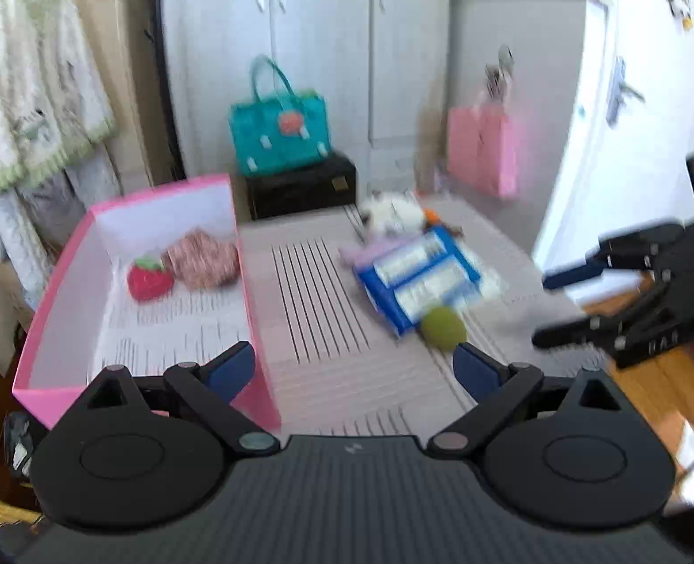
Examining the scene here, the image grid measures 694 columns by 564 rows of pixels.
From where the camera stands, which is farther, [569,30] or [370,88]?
[370,88]

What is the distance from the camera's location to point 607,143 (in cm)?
72.1

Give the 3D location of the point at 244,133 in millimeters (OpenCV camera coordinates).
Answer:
(-298, -429, 859)

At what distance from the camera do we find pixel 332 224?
1.657ft

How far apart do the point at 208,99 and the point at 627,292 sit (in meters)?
2.136

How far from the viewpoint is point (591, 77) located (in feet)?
1.898

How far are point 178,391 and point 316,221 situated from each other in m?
0.448

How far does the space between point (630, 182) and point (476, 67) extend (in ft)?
2.372

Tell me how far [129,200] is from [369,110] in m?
1.027

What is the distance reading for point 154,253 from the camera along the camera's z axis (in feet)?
1.337

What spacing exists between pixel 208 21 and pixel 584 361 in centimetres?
122.9

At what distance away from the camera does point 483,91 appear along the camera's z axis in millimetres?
924

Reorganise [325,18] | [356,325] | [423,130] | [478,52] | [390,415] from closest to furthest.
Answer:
[390,415]
[356,325]
[325,18]
[478,52]
[423,130]

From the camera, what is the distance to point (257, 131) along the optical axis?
87.4cm

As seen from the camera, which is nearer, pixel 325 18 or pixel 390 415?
pixel 390 415

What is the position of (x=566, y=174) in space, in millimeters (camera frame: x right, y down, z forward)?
(646, -310, 780)

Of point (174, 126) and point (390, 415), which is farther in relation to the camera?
point (174, 126)

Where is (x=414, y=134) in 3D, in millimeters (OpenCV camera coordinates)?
(283, -616, 1267)

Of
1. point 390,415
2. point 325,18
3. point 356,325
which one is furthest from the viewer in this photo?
point 325,18

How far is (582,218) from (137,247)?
3.974 feet

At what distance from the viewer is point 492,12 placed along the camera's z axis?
2.541 feet

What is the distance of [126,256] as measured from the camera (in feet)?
1.289

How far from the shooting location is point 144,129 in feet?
3.240
